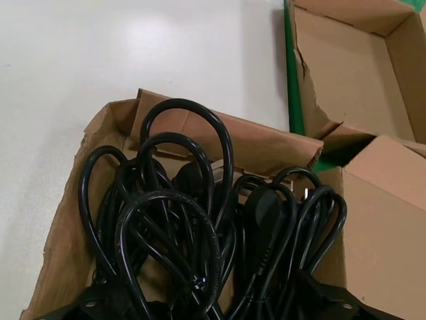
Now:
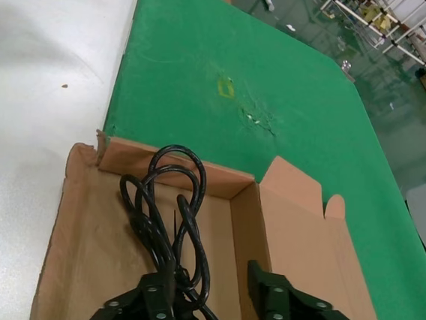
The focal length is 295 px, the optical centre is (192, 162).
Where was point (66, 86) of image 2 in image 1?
out of view
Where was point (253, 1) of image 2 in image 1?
out of view
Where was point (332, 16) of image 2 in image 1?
out of view
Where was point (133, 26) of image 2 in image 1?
out of view
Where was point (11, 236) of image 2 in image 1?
[251, 39]
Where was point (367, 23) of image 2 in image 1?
out of view
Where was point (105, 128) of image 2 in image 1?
out of view
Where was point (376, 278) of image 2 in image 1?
out of view
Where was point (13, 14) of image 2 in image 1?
out of view
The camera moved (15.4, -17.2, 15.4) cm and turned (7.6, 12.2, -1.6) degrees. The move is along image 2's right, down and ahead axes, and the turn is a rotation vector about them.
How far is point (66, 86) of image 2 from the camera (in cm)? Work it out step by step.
In image 1: out of view, so can't triangulate
Depth ~ 36.1 cm
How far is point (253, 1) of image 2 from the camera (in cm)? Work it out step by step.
In image 1: out of view, so can't triangulate
Depth ~ 302.2 cm
